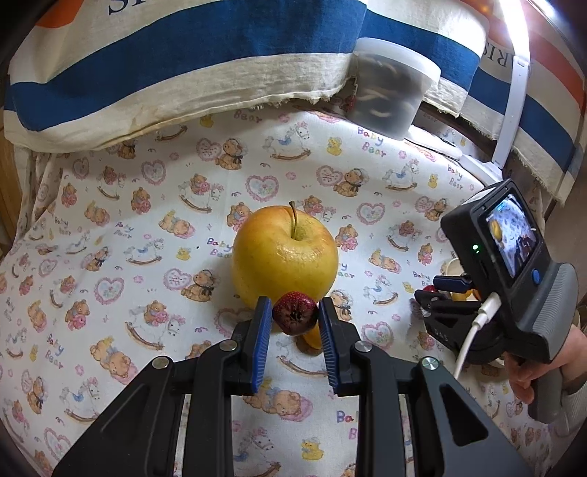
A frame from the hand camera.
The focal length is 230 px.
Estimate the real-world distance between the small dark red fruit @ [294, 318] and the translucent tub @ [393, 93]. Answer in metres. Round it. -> approx 0.23 metres
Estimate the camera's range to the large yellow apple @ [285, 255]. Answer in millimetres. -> The depth is 151 millimetres.
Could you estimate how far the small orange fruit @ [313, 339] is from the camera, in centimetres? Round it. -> 16 centimetres.
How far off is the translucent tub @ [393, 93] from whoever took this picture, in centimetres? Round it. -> Depth: 18 centimetres.
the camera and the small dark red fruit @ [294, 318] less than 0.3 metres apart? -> yes
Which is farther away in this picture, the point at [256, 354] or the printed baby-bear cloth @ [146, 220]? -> The printed baby-bear cloth @ [146, 220].
